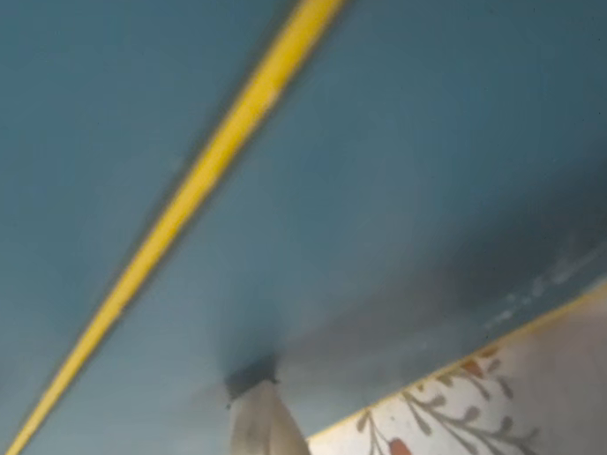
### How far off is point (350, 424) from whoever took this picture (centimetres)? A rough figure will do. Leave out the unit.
15

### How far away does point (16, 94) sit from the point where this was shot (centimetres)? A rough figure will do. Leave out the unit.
4

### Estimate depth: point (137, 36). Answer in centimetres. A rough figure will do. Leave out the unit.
4

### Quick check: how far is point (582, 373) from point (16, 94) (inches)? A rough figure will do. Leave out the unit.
4

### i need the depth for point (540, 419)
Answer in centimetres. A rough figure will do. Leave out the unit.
11

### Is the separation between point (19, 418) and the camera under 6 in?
Yes.

